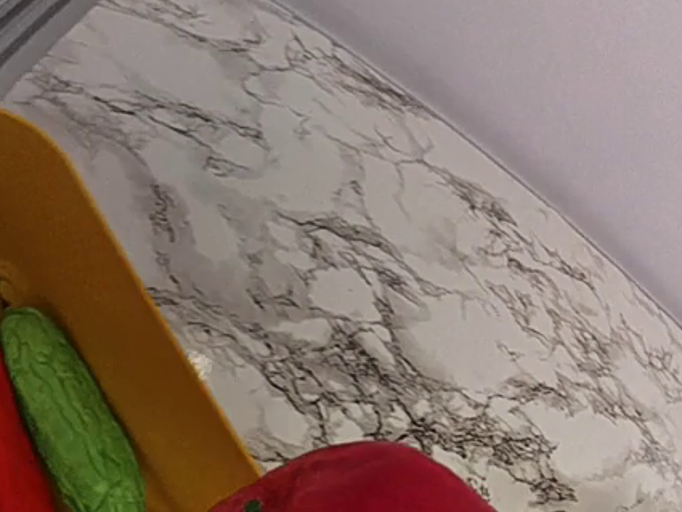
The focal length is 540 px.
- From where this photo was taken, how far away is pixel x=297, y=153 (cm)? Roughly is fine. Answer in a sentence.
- Pixel x=297, y=153 sits about 41 centimeters away.
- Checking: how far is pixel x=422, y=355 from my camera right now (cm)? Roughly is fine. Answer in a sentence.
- That's 39 centimeters.
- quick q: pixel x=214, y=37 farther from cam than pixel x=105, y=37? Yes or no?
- yes
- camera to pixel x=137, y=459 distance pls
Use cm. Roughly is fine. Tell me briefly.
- 24 centimeters.
